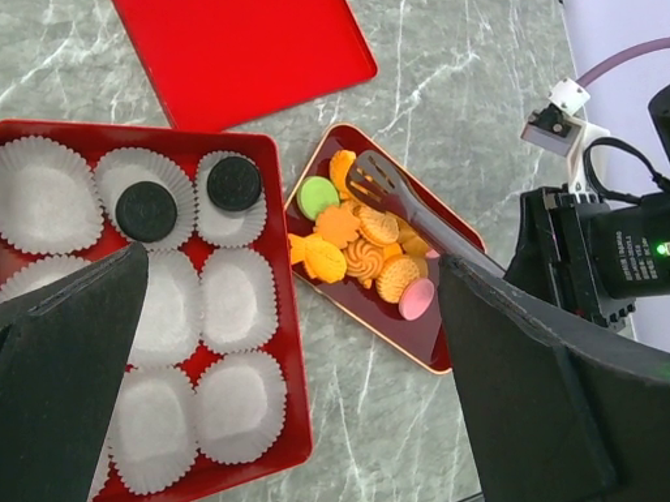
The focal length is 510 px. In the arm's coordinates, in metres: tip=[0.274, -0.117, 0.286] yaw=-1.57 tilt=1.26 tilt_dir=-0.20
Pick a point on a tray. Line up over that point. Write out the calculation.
Tray: pixel (91, 138)
Spot straight below the gripper: (105, 323)
Offset right in the picture ≈ -0.033 m
Offset up in the picture ≈ 0.123 m
Picture right, in the arm's axes = (cos(yaw), sin(yaw)) = (cos(-1.57), sin(-1.57)) = (0.001, -1.000)
Picture up, in the arm's axes = (-sin(yaw), cos(yaw)) = (1.000, 0.001)
Move = offset right · picture right + offset up · picture up = -0.033 · (0.001, -1.000) + 0.123 · (1.000, 0.001) = (0.123, 0.033) m
Target = tip + move = (0.274, -0.117) + (0.123, 0.033) = (0.397, -0.084) m
Distance to move = √(0.123² + 0.033²) = 0.127 m
Lined up to begin with (within 0.02 m)? 0.127 ≥ 0.02, so no
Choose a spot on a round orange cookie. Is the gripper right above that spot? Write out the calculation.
Round orange cookie: pixel (363, 256)
Spot straight below the gripper: (105, 323)
Offset right in the picture ≈ 0.212 m
Offset up in the picture ≈ 0.071 m
Picture right, in the arm's axes = (cos(yaw), sin(yaw)) = (cos(-1.57), sin(-1.57)) = (0.001, -1.000)
Picture up, in the arm's axes = (-sin(yaw), cos(yaw)) = (1.000, 0.001)
Move = offset right · picture right + offset up · picture up = 0.212 · (0.001, -1.000) + 0.071 · (1.000, 0.001) = (0.071, -0.212) m
Target = tip + move = (0.274, -0.117) + (0.071, -0.212) = (0.345, -0.329) m
Distance to move = √(0.071² + (-0.212)²) = 0.224 m
Lined up (within 0.02 m)? 0.224 ≥ 0.02, so no
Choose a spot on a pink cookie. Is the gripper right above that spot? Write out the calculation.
Pink cookie: pixel (415, 300)
Spot straight below the gripper: (105, 323)
Offset right in the picture ≈ 0.280 m
Offset up in the picture ≈ 0.036 m
Picture right, in the arm's axes = (cos(yaw), sin(yaw)) = (cos(-1.57), sin(-1.57)) = (0.001, -1.000)
Picture up, in the arm's axes = (-sin(yaw), cos(yaw)) = (1.000, 0.001)
Move = offset right · picture right + offset up · picture up = 0.280 · (0.001, -1.000) + 0.036 · (1.000, 0.001) = (0.036, -0.280) m
Target = tip + move = (0.274, -0.117) + (0.036, -0.280) = (0.310, -0.397) m
Distance to move = √(0.036² + (-0.280)²) = 0.282 m
Lined up (within 0.02 m)? 0.282 ≥ 0.02, so no
